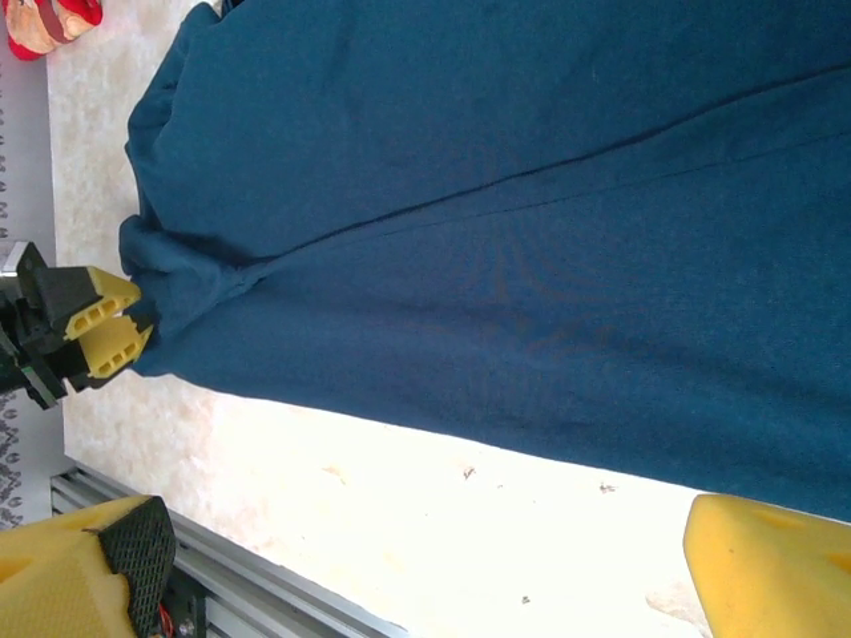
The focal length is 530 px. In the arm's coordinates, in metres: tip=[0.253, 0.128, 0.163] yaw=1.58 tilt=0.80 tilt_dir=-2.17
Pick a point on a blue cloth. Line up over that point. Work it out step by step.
Blue cloth: pixel (545, 226)
Spot straight below the gripper: (667, 405)
Error right in the picture ≈ -0.051 m
Error up in the picture ≈ 0.075 m
Picture right, in the arm's axes = (cos(yaw), sin(yaw)) = (cos(1.58), sin(1.58)) = (-0.009, 1.000)
Picture up, in the arm's axes = (-sin(yaw), cos(yaw)) = (-1.000, -0.009)
Move = error right × picture right + error up × picture up = -0.051 × (-0.009, 1.000) + 0.075 × (-1.000, -0.009) = (-0.075, -0.052) m
Goal = tip + move = (0.253, 0.128) + (-0.075, -0.052) = (0.178, 0.076) m
Distance to move = √((-0.075)² + (-0.052)²) = 0.091 m
Lined up before moving (within 0.02 m)? 0.091 ≥ 0.02, so no
